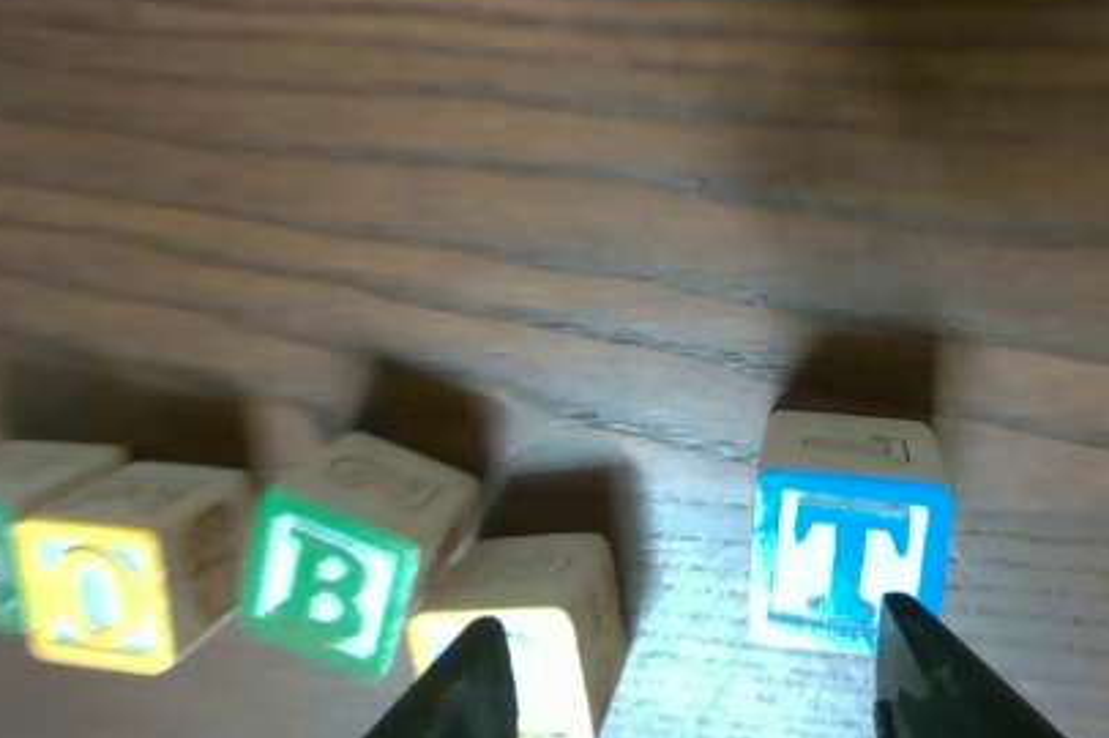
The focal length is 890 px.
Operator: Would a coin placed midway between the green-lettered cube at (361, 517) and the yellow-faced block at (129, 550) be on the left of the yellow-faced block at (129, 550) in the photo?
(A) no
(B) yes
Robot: A
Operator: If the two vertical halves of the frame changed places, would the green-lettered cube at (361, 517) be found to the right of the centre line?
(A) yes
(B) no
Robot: A
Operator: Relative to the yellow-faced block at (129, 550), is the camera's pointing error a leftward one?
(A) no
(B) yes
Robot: A
